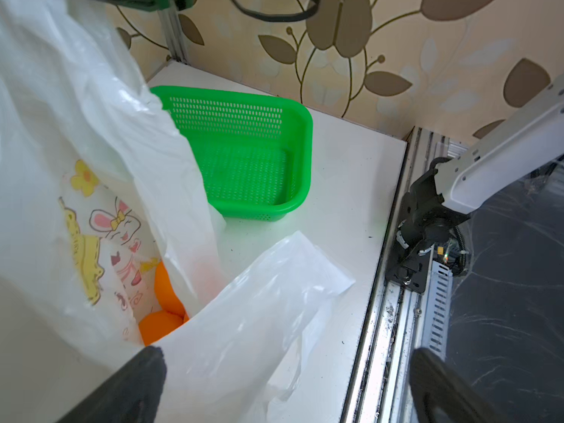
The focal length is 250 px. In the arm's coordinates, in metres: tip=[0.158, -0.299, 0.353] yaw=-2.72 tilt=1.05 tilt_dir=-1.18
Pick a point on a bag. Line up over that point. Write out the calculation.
Bag: at (83, 147)
Spot straight below the gripper: (276, 384)
Gap right in the image ≈ -0.153 m
Gap up in the image ≈ 0.135 m
Image right, in the arm's axes = (cos(yaw), sin(yaw)) = (cos(-2.72), sin(-2.72)) = (-0.912, -0.409)
Image up, in the arm's axes = (-sin(yaw), cos(yaw)) = (0.409, -0.912)
Move = gap right * image right + gap up * image up = -0.153 * (-0.912, -0.409) + 0.135 * (0.409, -0.912) = (0.195, -0.061) m
Goal = tip + move = (0.158, -0.299) + (0.195, -0.061) = (0.353, -0.360) m
Distance to move = sqrt(0.195^2 + (-0.061)^2) = 0.204 m
Lined up already (within 0.02 m)? 0.204 >= 0.02, so no
